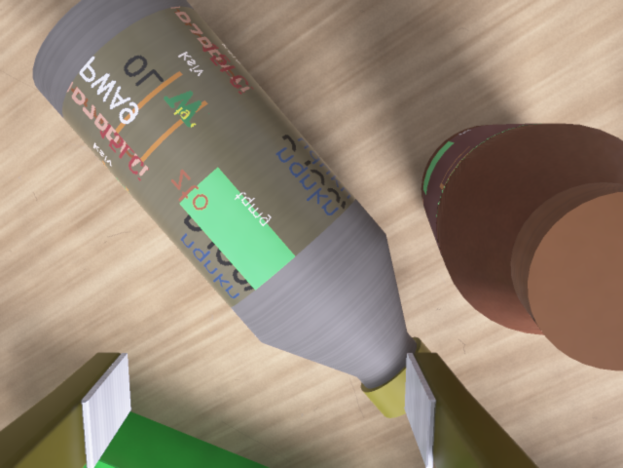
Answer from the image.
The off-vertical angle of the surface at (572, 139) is 25 degrees.
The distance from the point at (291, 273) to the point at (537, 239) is 4 inches.
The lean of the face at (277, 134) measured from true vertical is 27 degrees.
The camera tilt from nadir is 14 degrees.
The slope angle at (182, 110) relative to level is 22 degrees.
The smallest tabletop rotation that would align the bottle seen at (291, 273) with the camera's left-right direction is 49 degrees.
